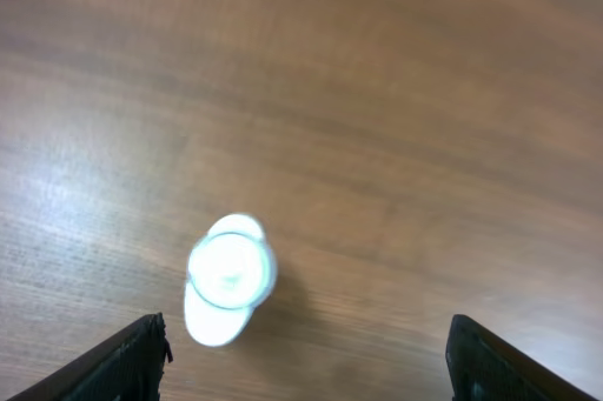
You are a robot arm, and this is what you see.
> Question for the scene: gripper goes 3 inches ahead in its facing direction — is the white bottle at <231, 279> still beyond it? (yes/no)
no
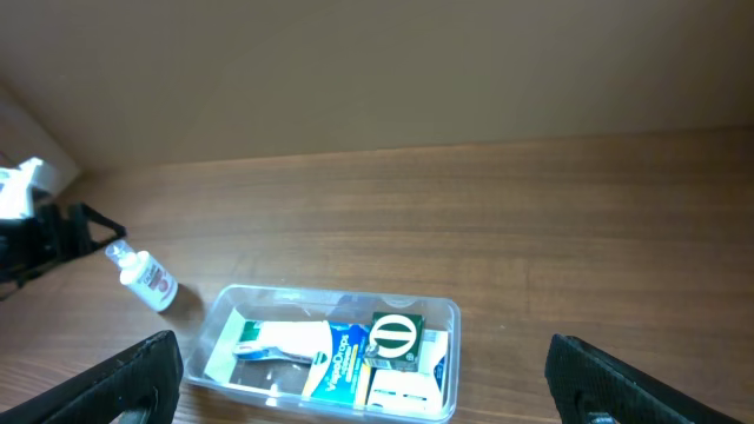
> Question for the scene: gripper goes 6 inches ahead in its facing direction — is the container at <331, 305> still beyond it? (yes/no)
yes
